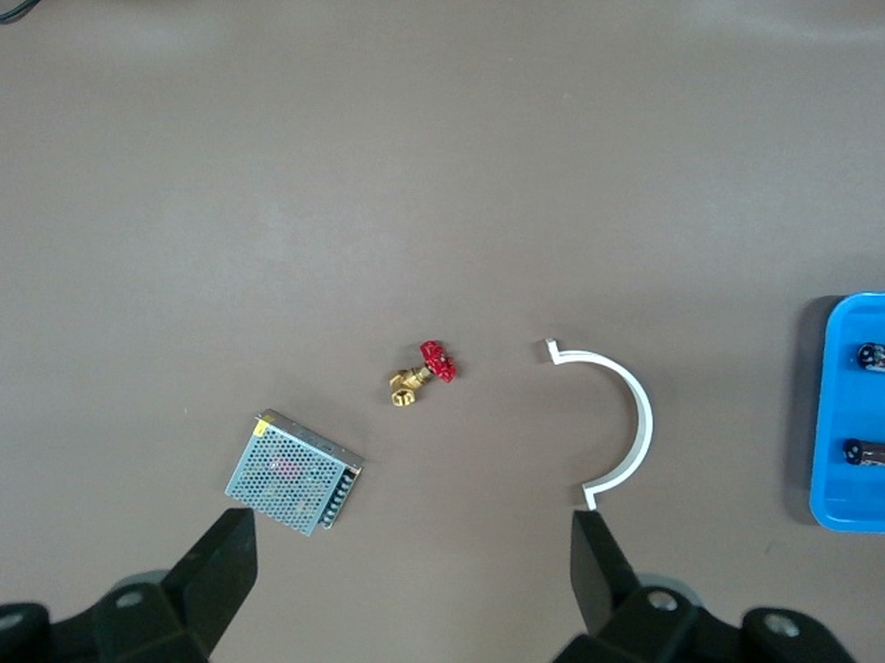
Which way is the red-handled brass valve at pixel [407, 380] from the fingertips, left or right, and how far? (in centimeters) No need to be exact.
Left by 3 cm.
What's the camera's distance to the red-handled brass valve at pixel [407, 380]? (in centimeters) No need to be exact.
59 cm.
